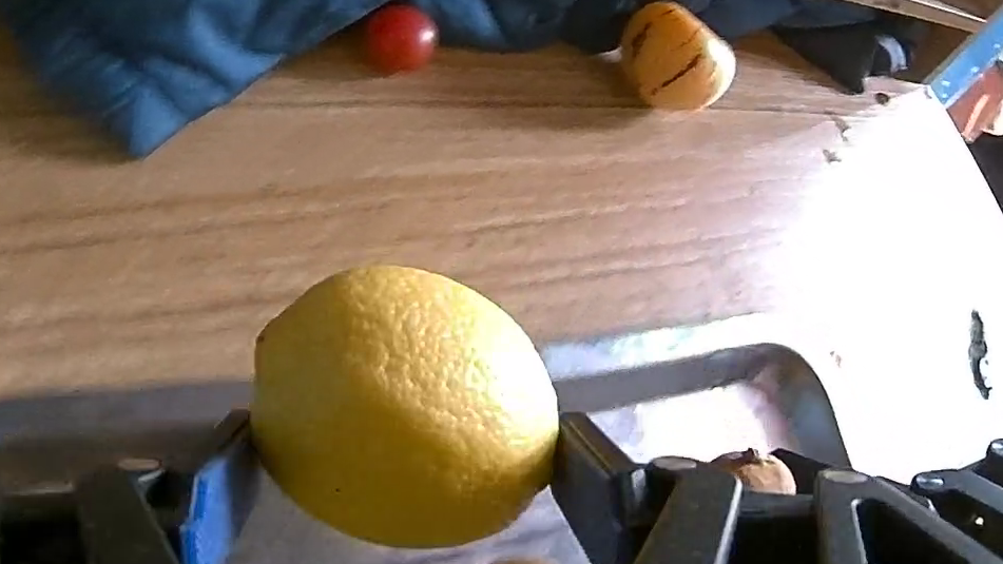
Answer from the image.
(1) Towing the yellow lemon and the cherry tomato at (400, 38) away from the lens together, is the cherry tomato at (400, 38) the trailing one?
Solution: no
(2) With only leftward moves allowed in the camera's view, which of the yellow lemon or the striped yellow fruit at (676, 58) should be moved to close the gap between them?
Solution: the striped yellow fruit
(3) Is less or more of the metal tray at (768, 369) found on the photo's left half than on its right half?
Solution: less
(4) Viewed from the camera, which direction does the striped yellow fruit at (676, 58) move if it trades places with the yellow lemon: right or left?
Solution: left
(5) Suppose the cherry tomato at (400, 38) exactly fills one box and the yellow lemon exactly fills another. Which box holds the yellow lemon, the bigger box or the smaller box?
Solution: the bigger box
